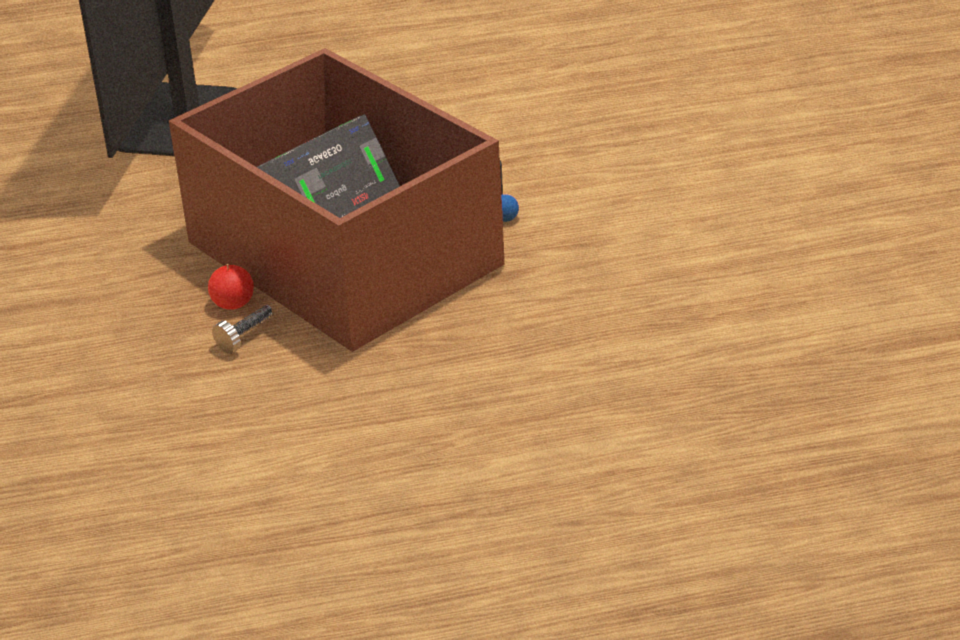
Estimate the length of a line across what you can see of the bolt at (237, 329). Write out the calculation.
True span ~ 9.6 cm
Endpoints: (216, 343), (271, 310)
Span in the image = sqrt((271 - 216)**2 + (343 - 310)**2) = 64 px
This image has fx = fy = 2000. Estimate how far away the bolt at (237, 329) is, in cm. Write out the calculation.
Depth = focal length * true span / span in the image = 2000 * 9.6 / 64 = 300.0 cm
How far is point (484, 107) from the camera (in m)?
3.388
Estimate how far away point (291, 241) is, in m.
2.852
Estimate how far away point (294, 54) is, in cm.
356.4
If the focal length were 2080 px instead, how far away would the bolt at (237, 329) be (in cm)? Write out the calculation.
Depth = focal length * true span / span in the image = 2080 * 9.6 / 64 = 312.0 cm
